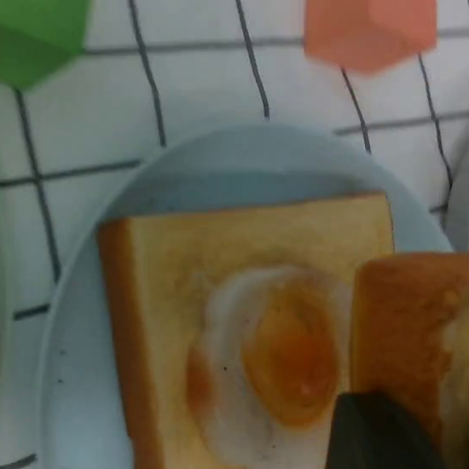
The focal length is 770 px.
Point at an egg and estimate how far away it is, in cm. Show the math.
Position in the image: (268, 361)
Edge pixels: (239, 466), (300, 267)
Span in pixels = √((300 − 239)² + (466 − 267)²) = 208 px
Real span ≈ 6.8 cm
Depth = focal length × real span ÷ span in pixels = 770 × 6.8 ÷ 208 = 25.2 cm
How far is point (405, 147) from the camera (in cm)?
32.8
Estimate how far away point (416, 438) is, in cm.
10.1
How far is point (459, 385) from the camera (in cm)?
10.3
